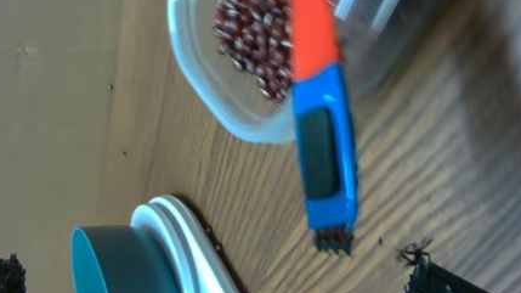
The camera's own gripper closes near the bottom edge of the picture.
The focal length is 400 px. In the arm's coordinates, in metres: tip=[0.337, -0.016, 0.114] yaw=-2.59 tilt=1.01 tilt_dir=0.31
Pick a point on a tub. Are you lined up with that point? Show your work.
Tub: at (192, 63)
Where the gripper would land if lowered vertically: (323, 242)
Offset right in the image ≈ -0.112 m
Offset up in the image ≈ 0.045 m
Image right, in the arm's axes = (cos(yaw), sin(yaw)) = (cos(-2.59), sin(-2.59)) = (-0.852, -0.524)
Image up, in the arm's axes = (-sin(yaw), cos(yaw)) = (0.524, -0.852)
Move = offset right · image right + offset up · image up = -0.112 · (-0.852, -0.524) + 0.045 · (0.524, -0.852) = (0.119, 0.020) m
Target = tip + move = (0.337, -0.016) + (0.119, 0.020) = (0.456, 0.004) m
Distance to move = √(0.119² + 0.020²) = 0.121 m
Lined up (within 0.02 m)? 0.121 ≥ 0.02, so no
